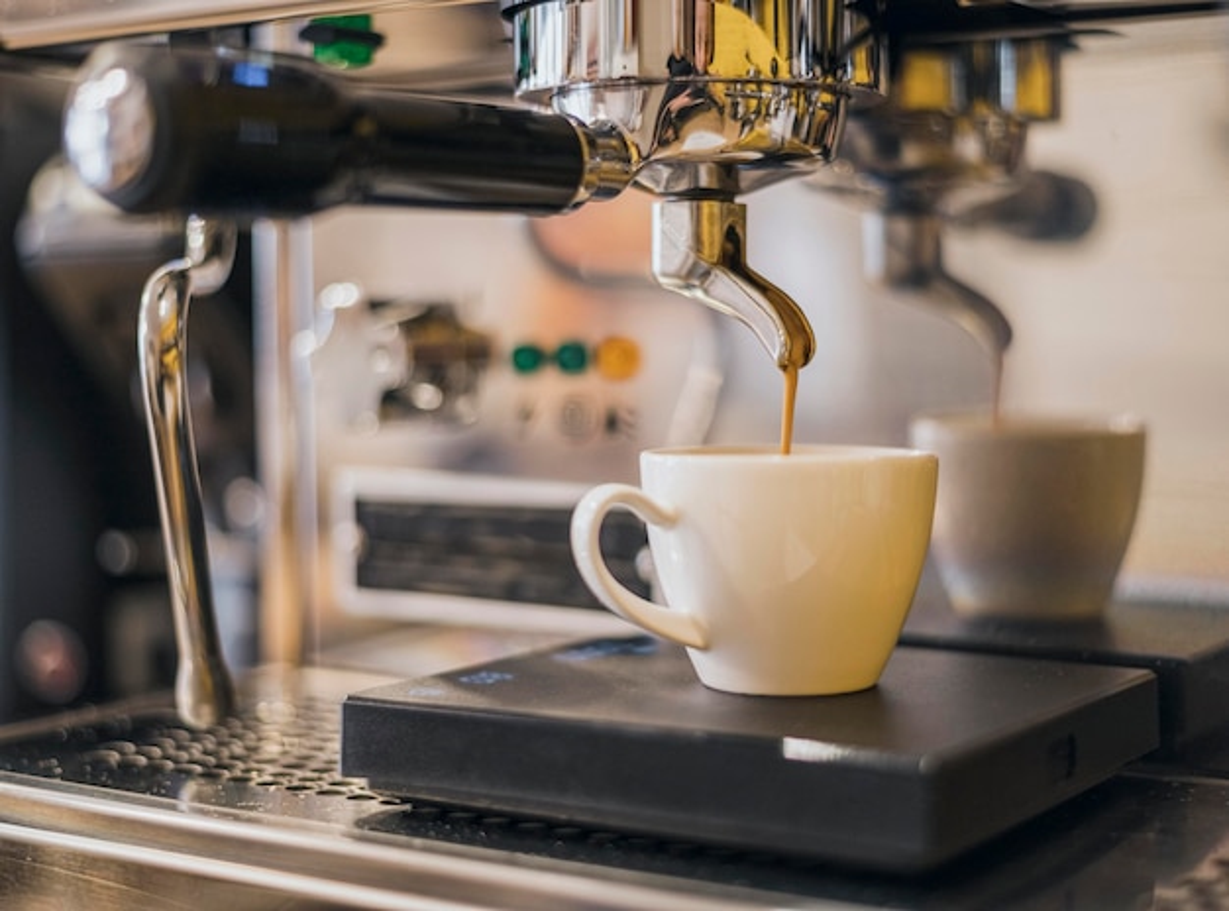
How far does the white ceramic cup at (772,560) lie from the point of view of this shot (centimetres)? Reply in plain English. I'd estimate 62.1 centimetres.
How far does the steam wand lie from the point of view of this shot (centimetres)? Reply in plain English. I'd estimate 69.1 centimetres.
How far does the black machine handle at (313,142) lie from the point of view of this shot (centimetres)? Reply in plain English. I'd estimate 54.0 centimetres.
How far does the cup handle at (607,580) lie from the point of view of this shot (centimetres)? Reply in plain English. I'd estimate 62.9 centimetres.
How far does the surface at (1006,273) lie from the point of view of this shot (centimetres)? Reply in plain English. I'd estimate 75.9 centimetres.
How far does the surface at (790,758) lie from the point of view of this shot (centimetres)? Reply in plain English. I'd estimate 57.6 centimetres.
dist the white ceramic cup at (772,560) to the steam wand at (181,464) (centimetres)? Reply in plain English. I'd say 16.1 centimetres.
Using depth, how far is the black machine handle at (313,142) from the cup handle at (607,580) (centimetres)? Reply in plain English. Estimated: 13.9 centimetres.
